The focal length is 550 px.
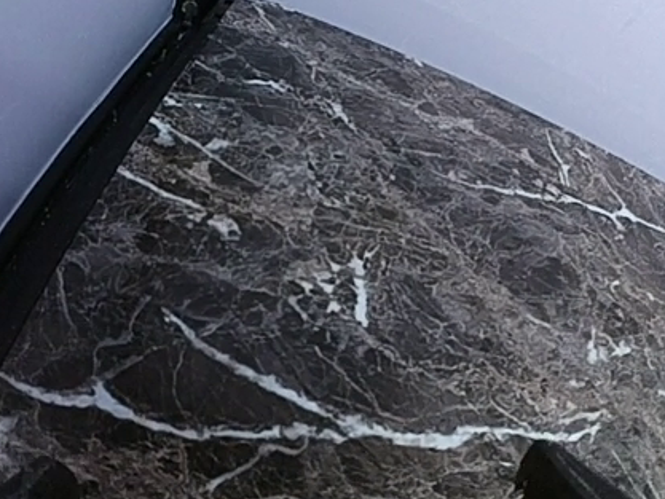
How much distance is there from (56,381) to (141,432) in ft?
0.121

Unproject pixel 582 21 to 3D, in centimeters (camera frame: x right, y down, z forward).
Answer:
(21.9, -18.9, 40.9)

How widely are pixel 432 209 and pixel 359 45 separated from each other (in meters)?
0.169

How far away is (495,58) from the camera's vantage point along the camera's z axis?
0.450 metres

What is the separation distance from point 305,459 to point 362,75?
27.7 cm

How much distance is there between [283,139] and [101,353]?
16.6cm

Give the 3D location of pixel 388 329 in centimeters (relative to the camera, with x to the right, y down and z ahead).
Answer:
(2.6, 3.7, 25.5)

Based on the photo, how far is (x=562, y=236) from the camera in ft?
1.151

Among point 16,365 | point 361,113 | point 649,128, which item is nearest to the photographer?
point 16,365

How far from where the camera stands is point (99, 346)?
198 mm

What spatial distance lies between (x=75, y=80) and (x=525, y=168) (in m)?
0.309

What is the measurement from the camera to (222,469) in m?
0.188

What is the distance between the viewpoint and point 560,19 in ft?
1.353

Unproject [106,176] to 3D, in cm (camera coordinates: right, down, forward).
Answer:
(-11.0, -3.5, 24.9)

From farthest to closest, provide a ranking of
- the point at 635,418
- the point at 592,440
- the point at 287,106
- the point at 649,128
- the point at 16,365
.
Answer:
the point at 649,128
the point at 287,106
the point at 635,418
the point at 592,440
the point at 16,365

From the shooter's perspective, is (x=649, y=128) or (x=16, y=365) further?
(x=649, y=128)

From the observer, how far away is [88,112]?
293 millimetres

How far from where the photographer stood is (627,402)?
280 mm

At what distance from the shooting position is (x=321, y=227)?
0.914 ft

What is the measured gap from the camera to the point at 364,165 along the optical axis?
12.65 inches

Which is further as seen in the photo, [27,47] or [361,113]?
[361,113]

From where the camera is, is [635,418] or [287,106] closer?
[635,418]

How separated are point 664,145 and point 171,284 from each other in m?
0.495
